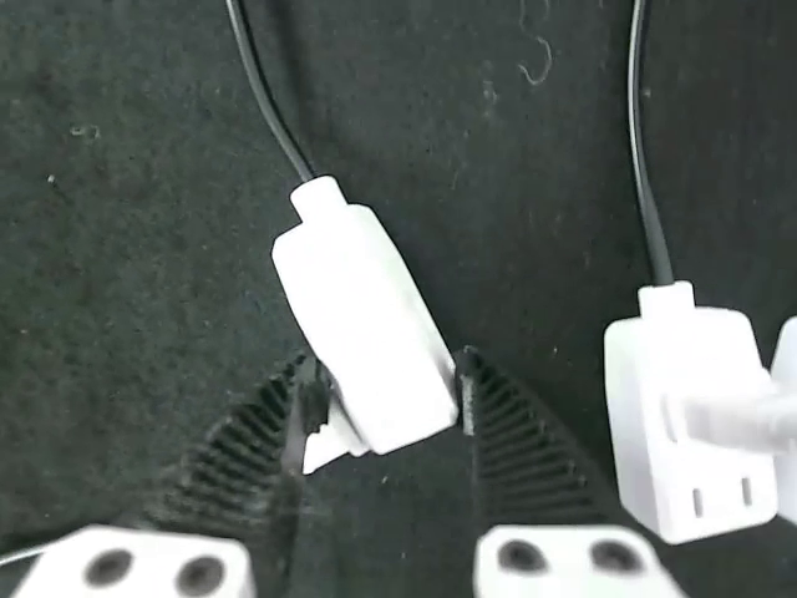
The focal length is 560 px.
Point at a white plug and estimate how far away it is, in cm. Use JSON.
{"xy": [364, 318], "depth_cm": 11.8}
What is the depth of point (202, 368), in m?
0.13
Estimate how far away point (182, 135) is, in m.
0.12
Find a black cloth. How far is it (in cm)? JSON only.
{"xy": [468, 118], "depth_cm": 13.0}
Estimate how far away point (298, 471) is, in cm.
9.8
